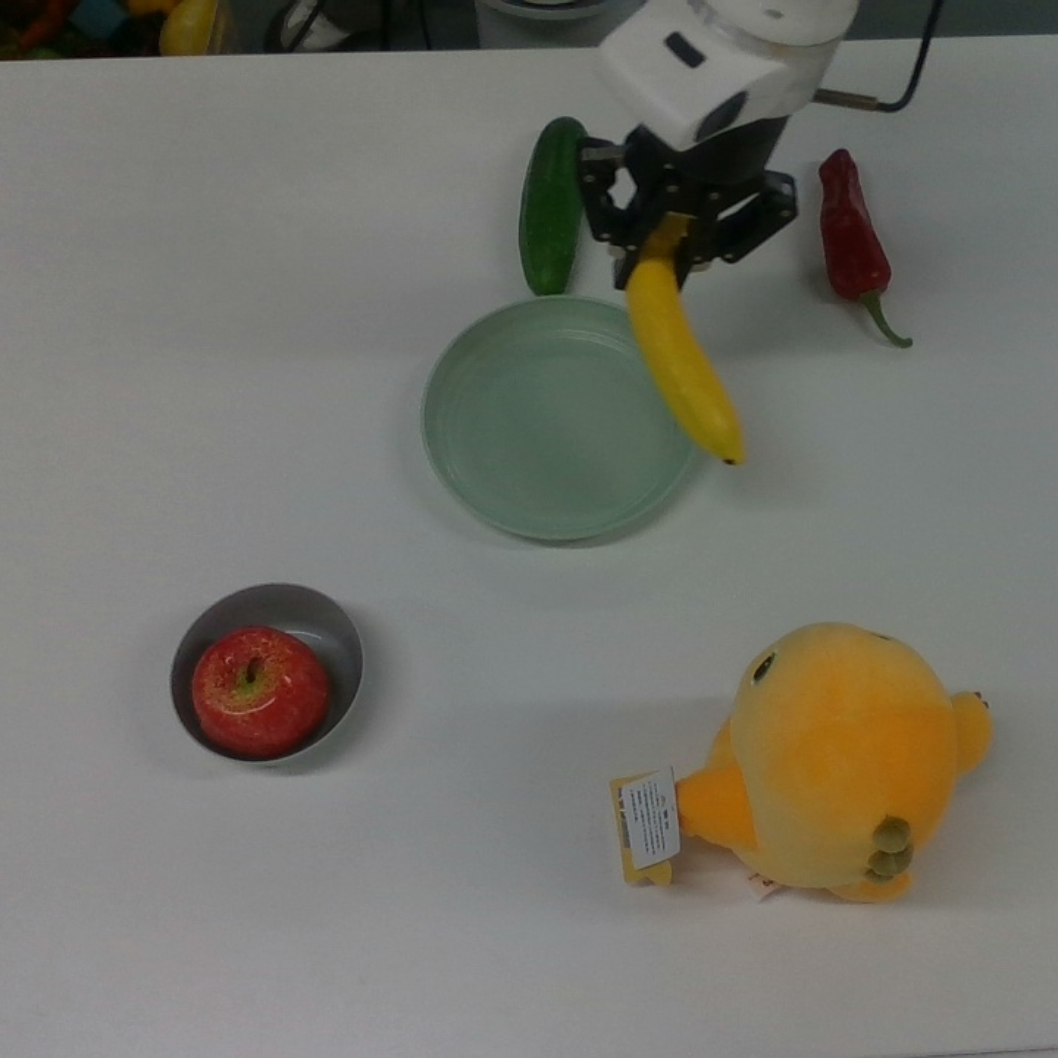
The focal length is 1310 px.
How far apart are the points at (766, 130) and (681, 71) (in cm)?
8.0
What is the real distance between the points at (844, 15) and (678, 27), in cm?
8.0
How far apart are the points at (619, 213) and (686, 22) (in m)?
0.169
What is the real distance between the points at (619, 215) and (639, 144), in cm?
6.7
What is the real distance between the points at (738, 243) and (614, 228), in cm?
7.5
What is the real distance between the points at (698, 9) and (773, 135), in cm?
8.9
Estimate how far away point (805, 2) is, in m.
0.611
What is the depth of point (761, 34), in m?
0.623
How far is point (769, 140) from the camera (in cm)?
69.7
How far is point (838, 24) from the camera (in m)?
0.635
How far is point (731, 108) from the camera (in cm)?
63.8
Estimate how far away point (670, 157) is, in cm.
70.6
